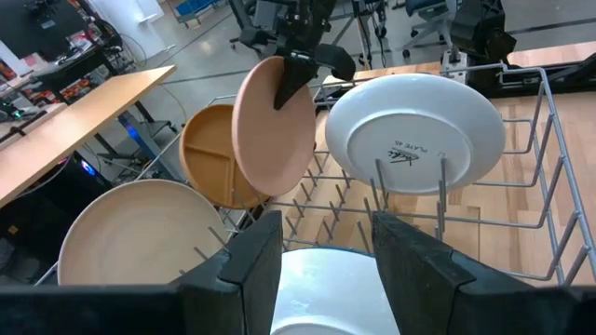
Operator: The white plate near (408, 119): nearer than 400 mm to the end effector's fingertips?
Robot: Yes.
